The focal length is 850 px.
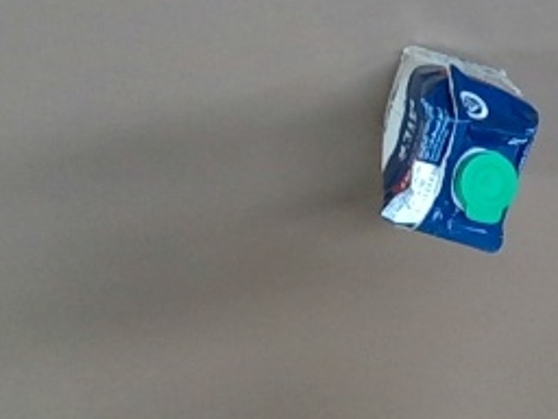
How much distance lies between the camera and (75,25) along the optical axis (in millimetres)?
615

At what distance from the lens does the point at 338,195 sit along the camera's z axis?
62.6 cm

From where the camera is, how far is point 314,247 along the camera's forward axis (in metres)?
0.64

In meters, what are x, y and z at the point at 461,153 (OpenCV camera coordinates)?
(0.090, -0.028, 0.409)

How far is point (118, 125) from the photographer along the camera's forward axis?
24.90 inches

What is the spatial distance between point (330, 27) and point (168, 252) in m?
0.21

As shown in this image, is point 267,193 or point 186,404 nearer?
point 267,193

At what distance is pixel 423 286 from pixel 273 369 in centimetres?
13.5

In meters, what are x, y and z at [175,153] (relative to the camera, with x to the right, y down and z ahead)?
(-0.074, -0.042, 0.633)

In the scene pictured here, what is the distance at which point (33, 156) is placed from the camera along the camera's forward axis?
647 mm

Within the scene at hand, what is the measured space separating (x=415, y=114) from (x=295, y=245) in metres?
0.22

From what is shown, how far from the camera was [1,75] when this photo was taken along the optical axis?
0.63m

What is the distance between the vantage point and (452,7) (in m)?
0.58

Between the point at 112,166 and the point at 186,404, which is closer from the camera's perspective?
the point at 112,166

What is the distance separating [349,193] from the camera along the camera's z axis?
0.62 meters

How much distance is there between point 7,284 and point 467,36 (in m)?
0.39

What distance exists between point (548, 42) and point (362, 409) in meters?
0.32

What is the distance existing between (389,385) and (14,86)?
359 millimetres

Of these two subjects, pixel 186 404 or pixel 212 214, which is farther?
pixel 186 404

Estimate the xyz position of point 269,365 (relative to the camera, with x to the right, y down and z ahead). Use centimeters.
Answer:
(-0.5, 12.0, 67.2)

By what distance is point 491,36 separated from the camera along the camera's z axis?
0.58 meters
